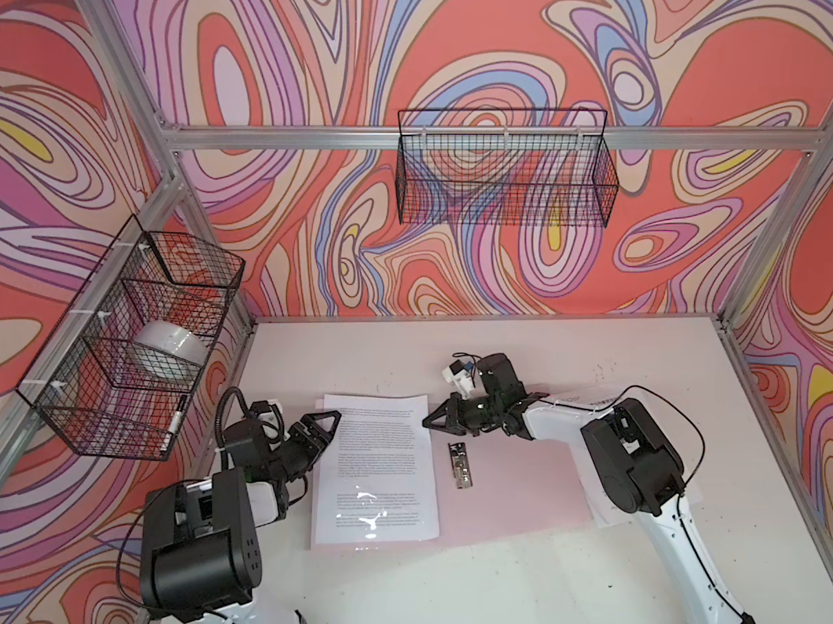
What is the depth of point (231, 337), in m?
1.220
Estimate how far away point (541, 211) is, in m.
1.071
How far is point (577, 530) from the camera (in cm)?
89.3
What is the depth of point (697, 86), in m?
0.879
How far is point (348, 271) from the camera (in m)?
1.177
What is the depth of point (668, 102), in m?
0.913
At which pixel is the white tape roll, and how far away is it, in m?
(170, 350), 0.747 m
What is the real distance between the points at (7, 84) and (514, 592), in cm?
98.9
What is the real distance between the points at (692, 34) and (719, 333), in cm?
66.6
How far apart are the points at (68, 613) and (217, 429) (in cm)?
31.6
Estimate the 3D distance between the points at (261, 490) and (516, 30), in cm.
82.7
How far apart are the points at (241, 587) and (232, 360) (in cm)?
84.4
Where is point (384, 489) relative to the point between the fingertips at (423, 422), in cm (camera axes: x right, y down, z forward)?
-6.2, 11.1, -10.1
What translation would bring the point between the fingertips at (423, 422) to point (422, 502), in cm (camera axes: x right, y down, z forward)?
0.7, 13.2, -10.6
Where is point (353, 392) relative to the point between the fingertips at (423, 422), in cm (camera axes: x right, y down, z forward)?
-15.5, -5.8, 6.2
